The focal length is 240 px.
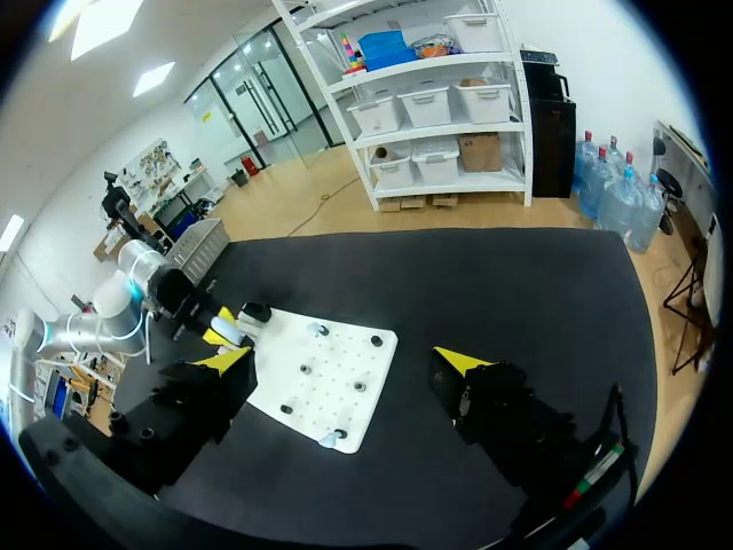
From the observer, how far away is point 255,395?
0.294 meters

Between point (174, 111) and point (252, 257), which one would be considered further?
point (174, 111)

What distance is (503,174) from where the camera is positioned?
4.412 feet

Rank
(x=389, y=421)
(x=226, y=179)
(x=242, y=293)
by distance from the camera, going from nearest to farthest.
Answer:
1. (x=389, y=421)
2. (x=242, y=293)
3. (x=226, y=179)

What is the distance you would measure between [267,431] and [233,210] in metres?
3.564

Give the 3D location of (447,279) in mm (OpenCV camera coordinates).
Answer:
(132, 16, 319)

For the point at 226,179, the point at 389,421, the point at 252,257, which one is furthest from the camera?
the point at 226,179

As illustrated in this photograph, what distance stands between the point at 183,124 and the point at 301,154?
98.46 inches

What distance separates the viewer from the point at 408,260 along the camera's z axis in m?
0.369

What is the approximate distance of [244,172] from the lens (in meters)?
4.060

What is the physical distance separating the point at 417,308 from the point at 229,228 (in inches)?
119.58

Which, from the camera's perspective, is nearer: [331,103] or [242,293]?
[242,293]

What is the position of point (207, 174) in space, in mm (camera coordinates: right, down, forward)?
(-2736, -1762, 3787)

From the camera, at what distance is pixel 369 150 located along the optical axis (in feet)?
5.379

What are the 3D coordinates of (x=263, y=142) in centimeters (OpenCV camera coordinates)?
(-154.3, -219.4, 366.9)

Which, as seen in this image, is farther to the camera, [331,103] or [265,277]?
[331,103]

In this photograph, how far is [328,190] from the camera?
2.409 meters

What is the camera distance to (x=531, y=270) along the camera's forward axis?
10.53 inches

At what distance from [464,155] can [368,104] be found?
70.8 cm

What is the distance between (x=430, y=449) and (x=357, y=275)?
275 mm

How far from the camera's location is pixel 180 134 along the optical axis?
3052 mm

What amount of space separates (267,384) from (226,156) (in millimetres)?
4891

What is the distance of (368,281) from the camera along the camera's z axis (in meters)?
0.372
